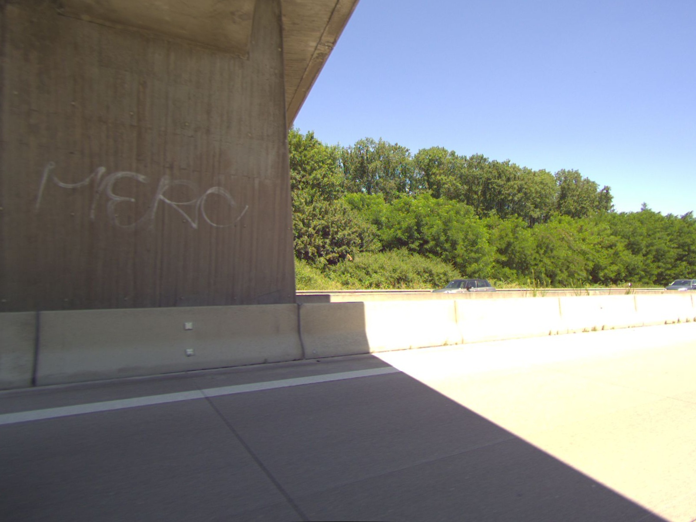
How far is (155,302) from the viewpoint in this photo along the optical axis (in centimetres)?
683

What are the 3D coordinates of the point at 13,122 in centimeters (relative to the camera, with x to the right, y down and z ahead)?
(-452, -180, 575)

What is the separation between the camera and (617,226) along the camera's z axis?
187ft

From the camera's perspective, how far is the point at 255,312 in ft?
21.9

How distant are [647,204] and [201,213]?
82.4 metres

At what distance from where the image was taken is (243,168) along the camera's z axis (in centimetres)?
736

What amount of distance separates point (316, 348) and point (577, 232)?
55855 mm

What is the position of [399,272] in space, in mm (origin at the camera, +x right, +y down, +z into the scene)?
(4290, 914, 36354)

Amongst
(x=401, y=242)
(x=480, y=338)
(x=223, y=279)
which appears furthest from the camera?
(x=401, y=242)

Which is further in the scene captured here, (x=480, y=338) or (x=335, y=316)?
(x=480, y=338)

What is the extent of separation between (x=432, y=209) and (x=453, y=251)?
6.75 meters

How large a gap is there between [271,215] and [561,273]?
46729 mm

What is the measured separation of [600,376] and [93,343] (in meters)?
6.76

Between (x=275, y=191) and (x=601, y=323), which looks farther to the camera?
(x=601, y=323)

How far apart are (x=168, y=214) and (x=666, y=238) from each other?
68449 mm

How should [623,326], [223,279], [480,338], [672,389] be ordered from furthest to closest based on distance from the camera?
1. [623,326]
2. [480,338]
3. [223,279]
4. [672,389]

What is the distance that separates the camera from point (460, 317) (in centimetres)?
891

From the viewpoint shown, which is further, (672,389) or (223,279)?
(223,279)

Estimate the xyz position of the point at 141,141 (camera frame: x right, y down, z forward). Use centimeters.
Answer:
(-316, -176, 652)

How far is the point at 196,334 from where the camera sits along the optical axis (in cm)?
615

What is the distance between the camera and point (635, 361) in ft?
23.0

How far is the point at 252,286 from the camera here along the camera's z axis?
7580mm

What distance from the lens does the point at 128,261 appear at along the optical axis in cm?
660
